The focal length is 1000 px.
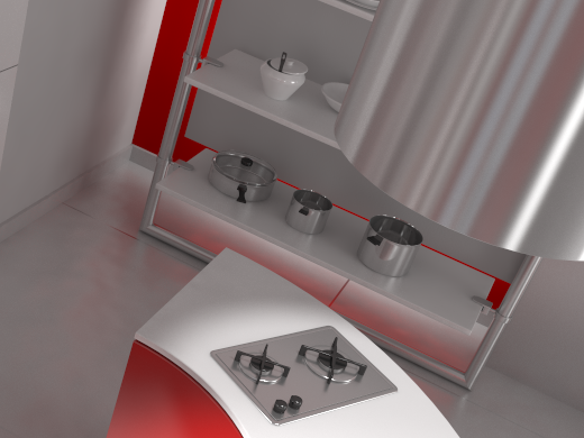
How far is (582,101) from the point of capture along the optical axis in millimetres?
1730

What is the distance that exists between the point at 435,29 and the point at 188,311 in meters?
1.24

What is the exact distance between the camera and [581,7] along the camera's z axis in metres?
1.66

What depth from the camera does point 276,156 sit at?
4763mm

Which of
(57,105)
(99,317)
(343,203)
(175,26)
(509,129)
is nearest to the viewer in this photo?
(509,129)

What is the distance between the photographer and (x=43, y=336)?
3858mm

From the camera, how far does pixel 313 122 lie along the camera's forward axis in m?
4.11

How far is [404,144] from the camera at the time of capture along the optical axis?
1869mm

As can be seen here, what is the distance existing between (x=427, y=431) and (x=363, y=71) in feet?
3.53

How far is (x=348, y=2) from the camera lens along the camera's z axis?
3.83m

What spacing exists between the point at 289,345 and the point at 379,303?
2.18m

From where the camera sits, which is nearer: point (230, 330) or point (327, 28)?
point (230, 330)

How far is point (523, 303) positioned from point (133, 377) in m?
2.37

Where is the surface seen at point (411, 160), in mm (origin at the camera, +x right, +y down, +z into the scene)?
(215, -106, 1865)

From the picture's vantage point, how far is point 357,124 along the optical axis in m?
1.97

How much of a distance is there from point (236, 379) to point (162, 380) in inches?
8.2

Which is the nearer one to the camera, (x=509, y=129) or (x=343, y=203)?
(x=509, y=129)

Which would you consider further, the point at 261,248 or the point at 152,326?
the point at 261,248

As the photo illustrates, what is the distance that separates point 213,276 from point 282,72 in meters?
1.42

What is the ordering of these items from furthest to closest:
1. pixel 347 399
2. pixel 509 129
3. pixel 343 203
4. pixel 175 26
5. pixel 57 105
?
pixel 175 26
pixel 343 203
pixel 57 105
pixel 347 399
pixel 509 129

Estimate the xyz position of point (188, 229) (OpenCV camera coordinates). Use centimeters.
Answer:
(-52, 5, 494)

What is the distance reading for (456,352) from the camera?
4.73 meters

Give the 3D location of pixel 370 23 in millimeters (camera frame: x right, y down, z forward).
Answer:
(326, -831, 4394)
